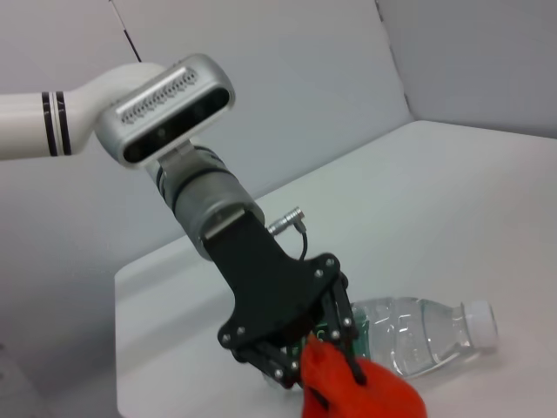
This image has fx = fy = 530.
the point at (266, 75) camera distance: 34 in
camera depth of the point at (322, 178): 35 in
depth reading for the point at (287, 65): 35 in
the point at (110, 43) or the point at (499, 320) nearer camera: The point at (499, 320)
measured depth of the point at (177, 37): 32 in
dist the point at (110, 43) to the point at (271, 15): 10 in
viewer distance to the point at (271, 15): 34 in
